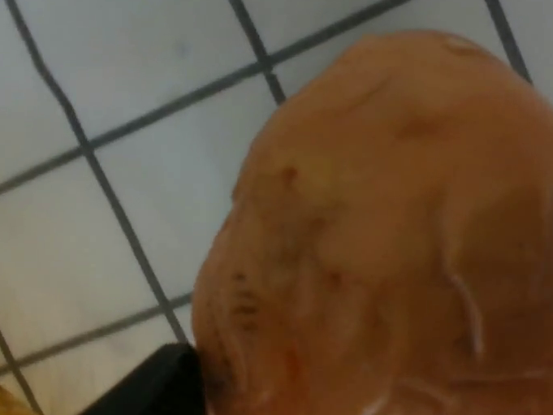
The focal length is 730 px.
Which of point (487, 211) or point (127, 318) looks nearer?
point (487, 211)

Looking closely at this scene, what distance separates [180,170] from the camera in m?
0.170

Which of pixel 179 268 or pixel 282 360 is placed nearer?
pixel 282 360

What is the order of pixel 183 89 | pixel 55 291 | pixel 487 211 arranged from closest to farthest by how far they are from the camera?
pixel 487 211
pixel 183 89
pixel 55 291

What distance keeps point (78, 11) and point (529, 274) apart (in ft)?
0.390

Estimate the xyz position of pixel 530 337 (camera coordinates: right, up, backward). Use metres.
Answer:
(0.034, -0.017, -0.095)

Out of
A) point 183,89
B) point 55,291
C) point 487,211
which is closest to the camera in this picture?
point 487,211

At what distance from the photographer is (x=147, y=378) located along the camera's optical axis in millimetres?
106

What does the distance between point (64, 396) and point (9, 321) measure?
2.3cm

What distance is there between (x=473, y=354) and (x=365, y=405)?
1.6 centimetres

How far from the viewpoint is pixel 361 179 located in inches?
3.72

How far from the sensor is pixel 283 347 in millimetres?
99

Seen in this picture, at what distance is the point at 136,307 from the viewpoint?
0.183 m

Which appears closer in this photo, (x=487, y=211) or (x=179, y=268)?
(x=487, y=211)

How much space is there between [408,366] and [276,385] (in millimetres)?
19

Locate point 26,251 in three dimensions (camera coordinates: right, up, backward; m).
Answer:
(-0.060, -0.011, -0.190)

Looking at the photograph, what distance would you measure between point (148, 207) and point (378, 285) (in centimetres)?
9.4

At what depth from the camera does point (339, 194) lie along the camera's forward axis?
3.74 inches

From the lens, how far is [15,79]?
7.03 inches

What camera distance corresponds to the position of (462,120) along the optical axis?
9.5 cm

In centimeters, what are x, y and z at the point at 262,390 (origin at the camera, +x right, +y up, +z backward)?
(-0.2, -2.5, -10.2)

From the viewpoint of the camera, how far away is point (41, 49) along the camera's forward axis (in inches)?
6.87
